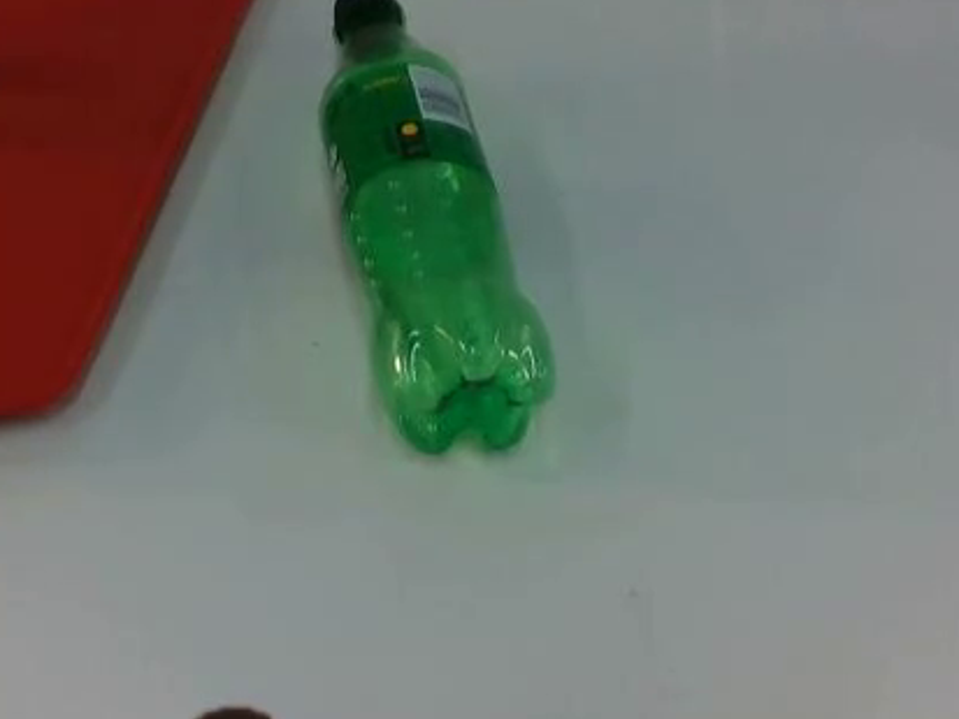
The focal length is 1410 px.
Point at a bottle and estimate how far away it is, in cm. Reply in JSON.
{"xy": [463, 356], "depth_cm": 46.9}
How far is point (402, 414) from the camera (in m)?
0.485
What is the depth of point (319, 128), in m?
0.617
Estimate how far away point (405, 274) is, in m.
0.493
